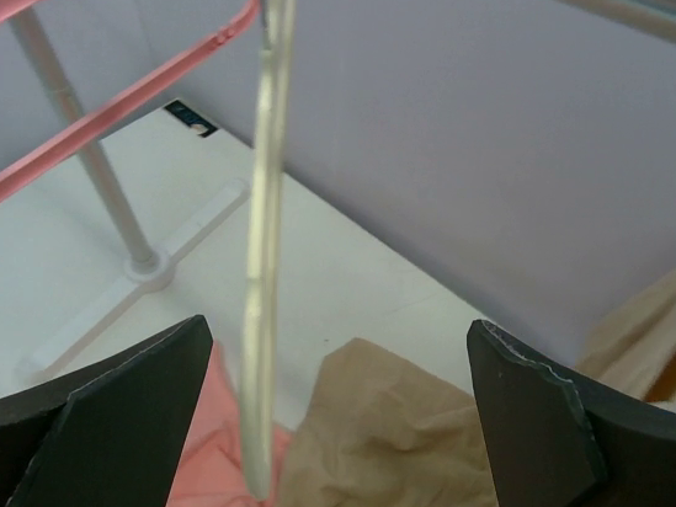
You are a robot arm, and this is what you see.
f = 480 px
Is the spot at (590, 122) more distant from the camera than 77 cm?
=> no
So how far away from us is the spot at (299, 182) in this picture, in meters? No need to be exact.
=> 0.78 m
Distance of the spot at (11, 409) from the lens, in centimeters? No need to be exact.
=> 8 cm
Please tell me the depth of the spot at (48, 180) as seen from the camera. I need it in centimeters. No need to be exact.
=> 74 cm
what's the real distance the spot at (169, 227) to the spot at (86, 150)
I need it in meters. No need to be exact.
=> 0.25 m
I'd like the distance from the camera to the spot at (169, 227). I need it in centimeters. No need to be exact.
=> 70 cm
